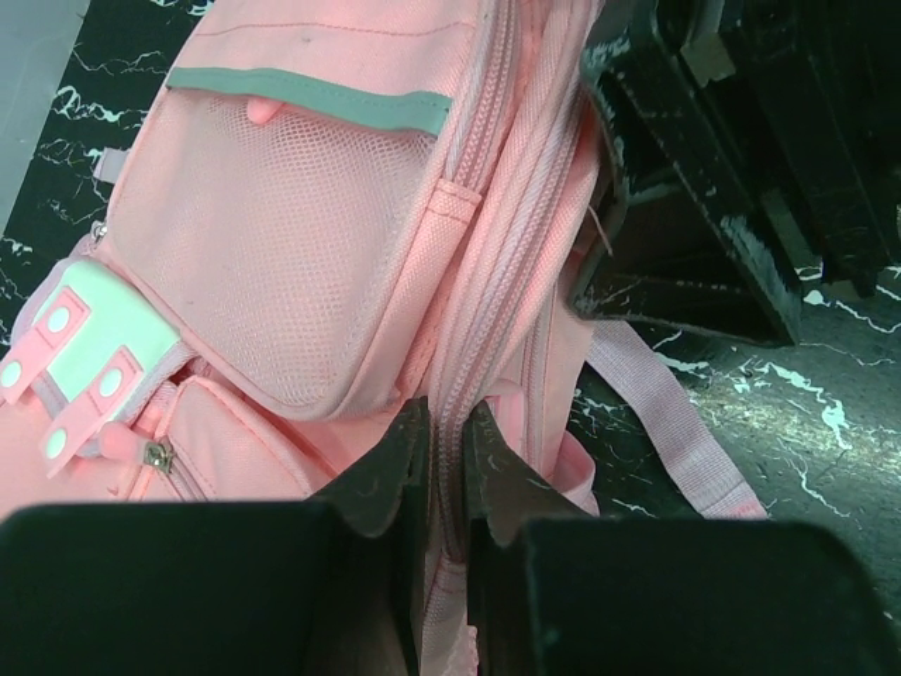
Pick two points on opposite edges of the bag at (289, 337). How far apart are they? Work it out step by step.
True size: about 28.7 cm
Endpoints: (13, 337), (611, 337)
Apparent size = 611 - 13 = 598 px
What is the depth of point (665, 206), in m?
0.138
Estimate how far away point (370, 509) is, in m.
0.076
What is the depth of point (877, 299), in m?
0.253
